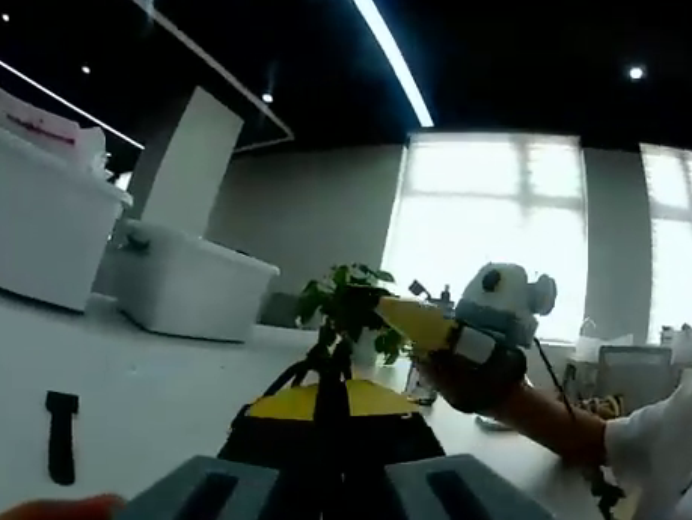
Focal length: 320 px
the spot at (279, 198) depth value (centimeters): 404.0
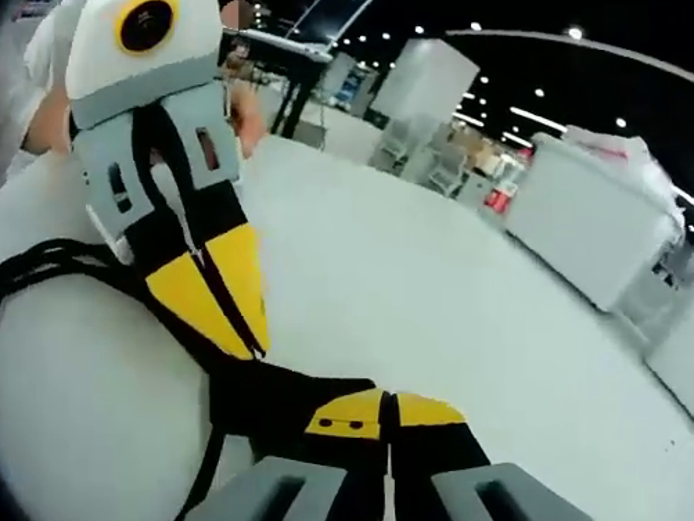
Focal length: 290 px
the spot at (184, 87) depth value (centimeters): 10.9
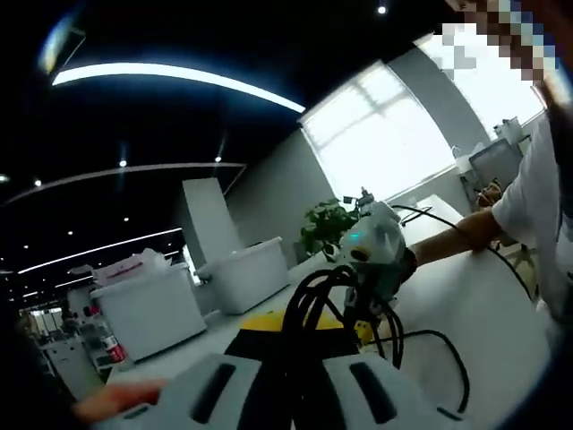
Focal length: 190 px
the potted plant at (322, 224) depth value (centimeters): 96.7
